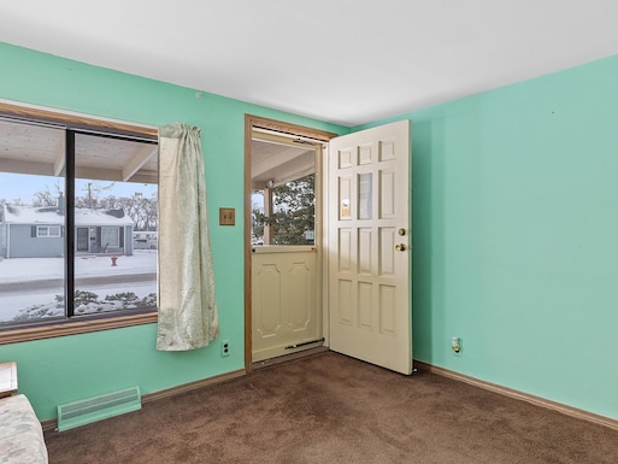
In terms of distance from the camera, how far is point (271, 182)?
3782 mm

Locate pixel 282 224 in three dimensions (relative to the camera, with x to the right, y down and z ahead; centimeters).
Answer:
(-26, -7, 384)

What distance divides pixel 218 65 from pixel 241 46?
0.33m

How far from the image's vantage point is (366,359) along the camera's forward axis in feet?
11.6

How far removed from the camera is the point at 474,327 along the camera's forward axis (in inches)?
121

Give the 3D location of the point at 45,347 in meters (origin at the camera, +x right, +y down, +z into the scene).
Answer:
(-1.59, 0.70, 2.33)

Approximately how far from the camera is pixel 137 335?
2.69 m

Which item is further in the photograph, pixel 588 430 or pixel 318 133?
pixel 318 133

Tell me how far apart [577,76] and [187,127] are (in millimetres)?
2666

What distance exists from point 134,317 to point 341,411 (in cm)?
155

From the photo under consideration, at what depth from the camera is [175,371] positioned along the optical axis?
113 inches

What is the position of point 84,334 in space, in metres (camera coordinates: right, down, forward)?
(-1.43, 0.65, 2.48)

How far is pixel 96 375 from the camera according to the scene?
252cm

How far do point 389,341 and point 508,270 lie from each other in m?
1.12

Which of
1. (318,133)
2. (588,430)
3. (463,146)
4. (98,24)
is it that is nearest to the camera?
(98,24)

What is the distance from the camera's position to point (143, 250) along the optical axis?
285 centimetres

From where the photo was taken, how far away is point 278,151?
3.82m

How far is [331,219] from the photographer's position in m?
3.83

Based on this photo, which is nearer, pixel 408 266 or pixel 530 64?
pixel 530 64

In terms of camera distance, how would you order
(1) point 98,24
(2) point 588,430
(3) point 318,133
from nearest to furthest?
(1) point 98,24
(2) point 588,430
(3) point 318,133

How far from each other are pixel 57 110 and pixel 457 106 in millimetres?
2900

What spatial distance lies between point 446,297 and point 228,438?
200 cm
